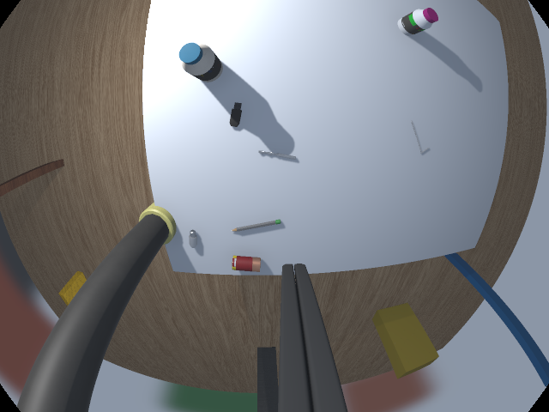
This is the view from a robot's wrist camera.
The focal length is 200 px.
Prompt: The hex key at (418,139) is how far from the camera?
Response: 13.7 in.

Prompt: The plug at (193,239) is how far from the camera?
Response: 15.9 in.

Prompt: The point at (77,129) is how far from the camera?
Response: 35.2 in.

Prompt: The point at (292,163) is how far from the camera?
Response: 14.5 in.

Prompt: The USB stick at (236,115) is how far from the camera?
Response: 12.6 in.

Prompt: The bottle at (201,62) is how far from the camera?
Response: 8.5 in.

